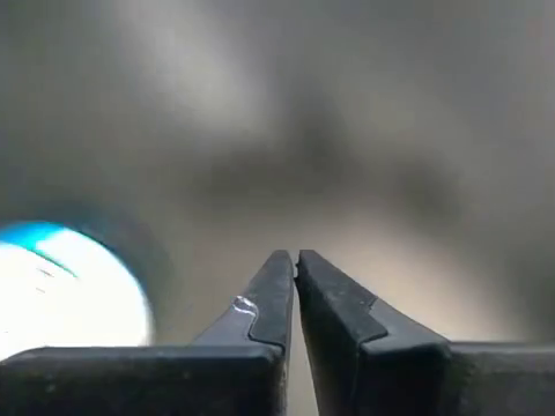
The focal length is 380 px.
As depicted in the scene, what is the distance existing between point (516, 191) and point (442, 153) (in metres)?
0.034

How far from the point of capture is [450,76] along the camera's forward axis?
0.146 m

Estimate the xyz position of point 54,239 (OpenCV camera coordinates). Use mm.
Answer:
(-106, 15, 173)

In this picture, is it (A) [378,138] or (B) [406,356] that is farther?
(A) [378,138]

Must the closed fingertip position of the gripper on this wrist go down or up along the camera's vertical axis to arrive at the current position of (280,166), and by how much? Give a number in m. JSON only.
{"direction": "up", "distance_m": 0.036}

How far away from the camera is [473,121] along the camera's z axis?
5.86 inches

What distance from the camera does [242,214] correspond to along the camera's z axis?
0.165 metres

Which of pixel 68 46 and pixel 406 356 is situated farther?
pixel 68 46

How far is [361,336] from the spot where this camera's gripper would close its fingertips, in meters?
0.049

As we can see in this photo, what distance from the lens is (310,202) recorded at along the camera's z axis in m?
0.162

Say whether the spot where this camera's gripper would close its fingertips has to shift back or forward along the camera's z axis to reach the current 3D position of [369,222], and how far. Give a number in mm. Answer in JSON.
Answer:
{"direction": "forward", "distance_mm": 51}

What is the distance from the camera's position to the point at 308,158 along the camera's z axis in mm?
158

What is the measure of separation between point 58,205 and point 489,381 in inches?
7.26

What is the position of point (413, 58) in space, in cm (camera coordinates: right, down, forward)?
(5.2, -5.8, 14.5)

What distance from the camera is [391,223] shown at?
15.9 centimetres

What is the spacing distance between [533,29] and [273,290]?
5.50 inches

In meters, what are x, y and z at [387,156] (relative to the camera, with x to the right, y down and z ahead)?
(0.045, -0.021, 0.154)

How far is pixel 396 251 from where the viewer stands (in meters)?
0.161

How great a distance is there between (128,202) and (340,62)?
0.359 feet

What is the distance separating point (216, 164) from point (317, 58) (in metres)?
0.060

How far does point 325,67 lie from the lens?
150 millimetres

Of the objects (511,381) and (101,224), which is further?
(101,224)

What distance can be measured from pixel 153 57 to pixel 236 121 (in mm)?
44

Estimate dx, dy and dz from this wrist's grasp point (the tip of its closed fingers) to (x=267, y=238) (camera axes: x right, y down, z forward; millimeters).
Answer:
(-11, -5, 56)

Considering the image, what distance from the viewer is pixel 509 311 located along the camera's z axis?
163 mm
